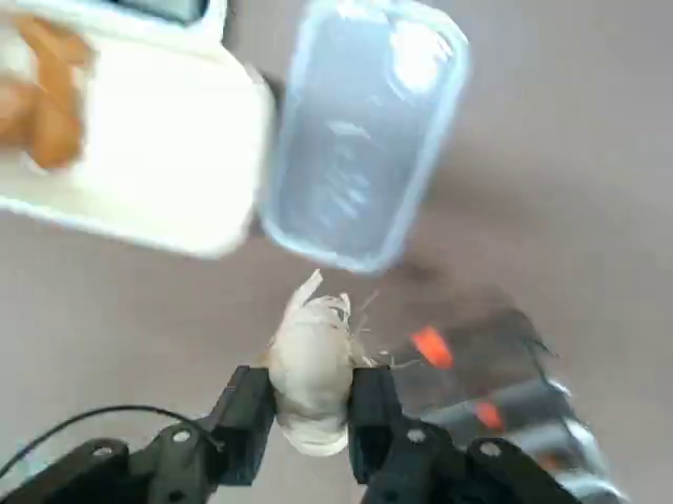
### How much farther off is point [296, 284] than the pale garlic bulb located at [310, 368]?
The gap is 228 millimeters.

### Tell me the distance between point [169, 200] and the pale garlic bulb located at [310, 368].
Roughly 207 millimeters in a straight line.

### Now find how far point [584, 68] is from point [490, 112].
About 61 millimeters.

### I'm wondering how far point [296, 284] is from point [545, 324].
~211 millimeters

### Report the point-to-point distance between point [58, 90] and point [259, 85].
That's roughly 136 millimeters.

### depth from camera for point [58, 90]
The camera is 256 millimeters from point [58, 90].

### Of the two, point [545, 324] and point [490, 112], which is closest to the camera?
Point [490, 112], by the look of it.

